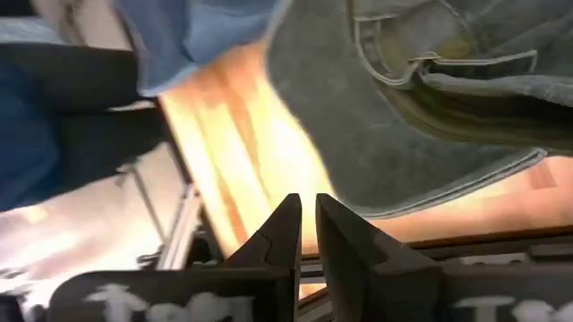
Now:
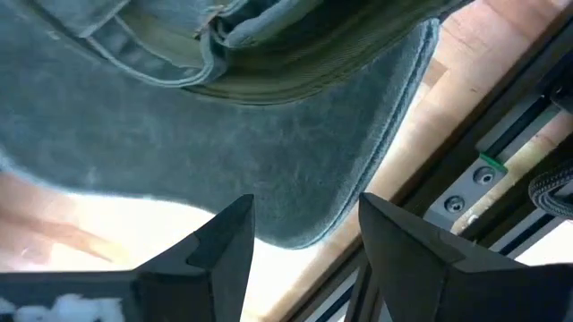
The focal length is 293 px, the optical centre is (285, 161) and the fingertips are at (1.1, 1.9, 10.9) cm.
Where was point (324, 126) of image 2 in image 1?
[435, 160]
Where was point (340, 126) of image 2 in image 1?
[443, 167]
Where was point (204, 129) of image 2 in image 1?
[364, 110]
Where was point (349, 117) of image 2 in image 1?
[452, 166]
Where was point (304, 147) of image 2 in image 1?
[412, 162]
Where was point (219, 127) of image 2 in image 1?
[373, 116]
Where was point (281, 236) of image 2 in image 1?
[351, 200]
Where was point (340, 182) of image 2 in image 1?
[414, 194]
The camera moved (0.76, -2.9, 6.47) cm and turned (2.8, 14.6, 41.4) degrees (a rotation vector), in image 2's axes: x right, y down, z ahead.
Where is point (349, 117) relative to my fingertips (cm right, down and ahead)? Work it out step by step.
Match in image 1: (452, 166)
Lens distortion: too large to triangulate
Depth ≈ 14.0 cm
Right of the camera = (x − centre x) × depth / focal length = (349 − 285) × 14.0 / 293 = 3.1 cm
Down from the camera = (y − centre y) × depth / focal length = (117 − 161) × 14.0 / 293 = -2.1 cm
From the fingertips = (right, down, depth) − fingertips = (3.1, -2.1, 14.0) − (1.1, 1.9, 10.9) = (2.0, -4.0, 3.1) cm
If I closed now, would that point be between the fingertips? no
